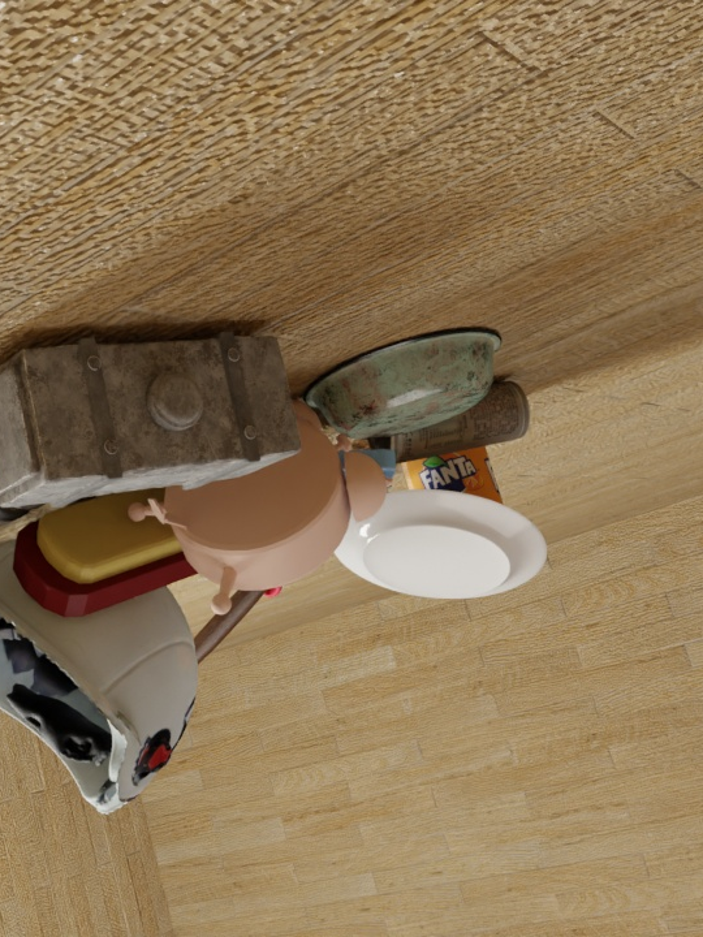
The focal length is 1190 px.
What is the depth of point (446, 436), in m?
1.00
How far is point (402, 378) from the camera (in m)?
0.90
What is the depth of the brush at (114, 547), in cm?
91.2
